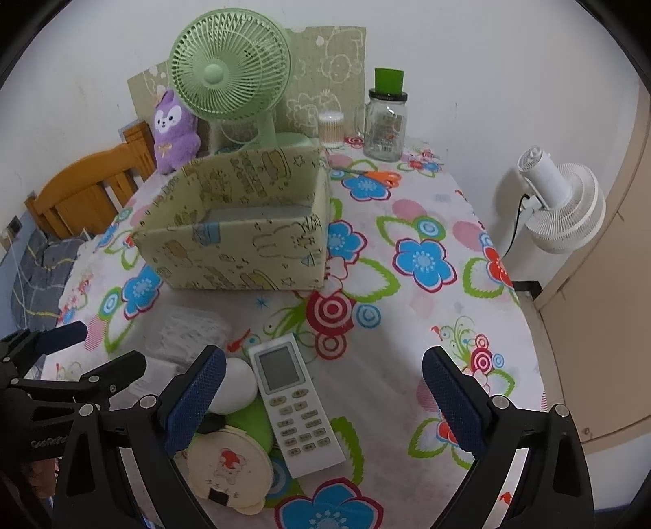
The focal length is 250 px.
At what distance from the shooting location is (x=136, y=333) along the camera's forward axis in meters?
0.240

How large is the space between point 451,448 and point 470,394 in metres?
0.151

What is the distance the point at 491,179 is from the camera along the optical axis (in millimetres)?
595

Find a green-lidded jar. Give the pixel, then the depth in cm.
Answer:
(385, 118), 37.5 cm

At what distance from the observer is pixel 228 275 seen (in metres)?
0.242

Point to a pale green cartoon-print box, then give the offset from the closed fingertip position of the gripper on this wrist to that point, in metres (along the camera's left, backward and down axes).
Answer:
[243, 243], offset (0.069, -0.075, -0.066)

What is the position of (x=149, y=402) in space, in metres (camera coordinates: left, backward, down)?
(0.061, -0.064, 0.043)

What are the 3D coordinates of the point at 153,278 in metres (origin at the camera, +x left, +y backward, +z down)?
(0.238, -0.291, 0.000)

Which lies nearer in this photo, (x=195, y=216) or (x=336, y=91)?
(x=195, y=216)

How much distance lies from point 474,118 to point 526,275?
0.926 m

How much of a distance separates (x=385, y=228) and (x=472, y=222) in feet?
0.498

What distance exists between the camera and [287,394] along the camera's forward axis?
0.611 feet

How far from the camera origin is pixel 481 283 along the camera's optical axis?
0.264 m

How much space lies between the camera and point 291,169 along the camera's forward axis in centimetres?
30.1

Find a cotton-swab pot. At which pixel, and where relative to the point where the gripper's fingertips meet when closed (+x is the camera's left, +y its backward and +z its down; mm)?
[330, 129], offset (-14, -328, -347)

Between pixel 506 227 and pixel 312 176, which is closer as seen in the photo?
pixel 312 176

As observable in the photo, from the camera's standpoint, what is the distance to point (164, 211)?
0.810ft

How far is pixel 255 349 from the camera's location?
0.694 feet

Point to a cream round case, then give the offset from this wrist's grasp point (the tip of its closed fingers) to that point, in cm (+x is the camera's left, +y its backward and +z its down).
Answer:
[229, 467], offset (7.6, -1.8, 11.4)

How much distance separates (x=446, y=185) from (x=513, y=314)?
0.874 feet

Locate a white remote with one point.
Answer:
(294, 407)

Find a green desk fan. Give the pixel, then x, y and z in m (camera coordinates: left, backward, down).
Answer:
(229, 77), at (0.136, -0.255, -0.289)
